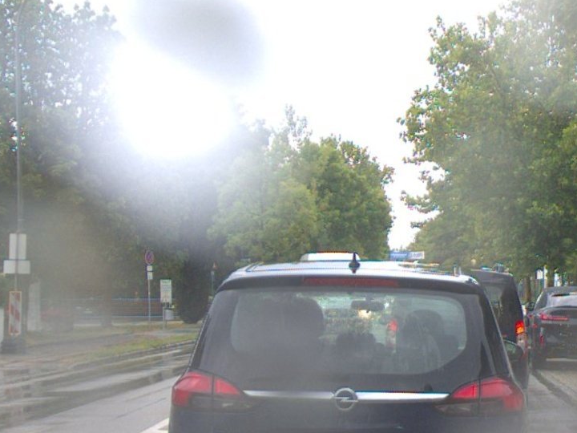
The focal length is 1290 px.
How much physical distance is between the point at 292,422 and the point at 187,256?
2219 inches

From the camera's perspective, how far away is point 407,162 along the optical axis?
4384cm

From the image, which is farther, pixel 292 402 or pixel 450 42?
pixel 450 42

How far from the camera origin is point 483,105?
1471 inches

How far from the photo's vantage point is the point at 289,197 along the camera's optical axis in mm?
56844

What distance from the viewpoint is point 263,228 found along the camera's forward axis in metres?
59.1

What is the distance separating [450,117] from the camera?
38.6 meters

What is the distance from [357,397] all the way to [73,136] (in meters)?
36.3

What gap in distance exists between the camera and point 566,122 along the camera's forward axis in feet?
124

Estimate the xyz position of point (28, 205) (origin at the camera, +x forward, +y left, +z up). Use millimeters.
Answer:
(41267, 7920, 276)

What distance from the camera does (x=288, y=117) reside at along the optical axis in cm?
6599

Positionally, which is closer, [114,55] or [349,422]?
[349,422]

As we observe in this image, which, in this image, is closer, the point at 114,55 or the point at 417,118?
the point at 417,118

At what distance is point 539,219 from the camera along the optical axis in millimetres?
35955

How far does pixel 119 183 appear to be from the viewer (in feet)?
139

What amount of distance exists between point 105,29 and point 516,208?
14217mm

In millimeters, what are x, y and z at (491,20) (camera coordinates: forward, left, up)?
(38098, -5982, 5528)

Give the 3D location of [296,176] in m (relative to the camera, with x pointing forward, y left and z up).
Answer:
(63.90, -0.41, 1.85)

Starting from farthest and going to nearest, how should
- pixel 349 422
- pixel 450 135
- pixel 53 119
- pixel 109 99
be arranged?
pixel 109 99 → pixel 53 119 → pixel 450 135 → pixel 349 422

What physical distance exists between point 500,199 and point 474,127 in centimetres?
283

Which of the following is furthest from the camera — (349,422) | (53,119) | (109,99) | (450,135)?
(109,99)

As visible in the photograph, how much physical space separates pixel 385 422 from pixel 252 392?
597 mm

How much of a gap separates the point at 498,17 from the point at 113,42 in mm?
12252
